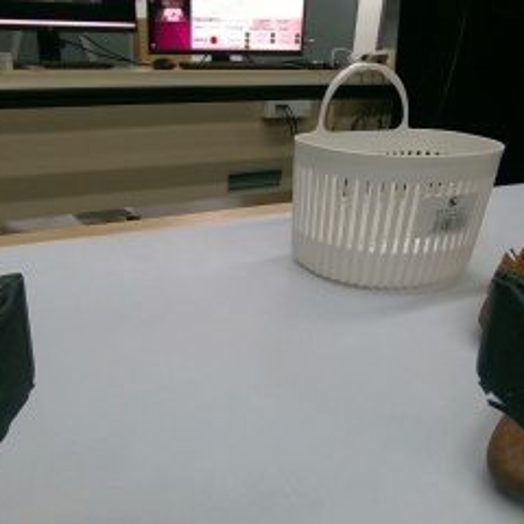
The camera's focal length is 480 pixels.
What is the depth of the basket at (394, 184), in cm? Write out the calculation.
Physical size ≈ 14.3 cm
Edge pixels: (295, 154), (483, 211)
Size in pixels = √((483 - 295)² + (211 - 154)²) = 196 px
Distance from the camera = focal length · physical size / size in pixels = 480 · 14.3 / 196 = 35.0 cm
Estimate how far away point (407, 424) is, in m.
0.225
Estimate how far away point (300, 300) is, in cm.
34.3
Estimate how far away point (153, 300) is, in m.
0.342
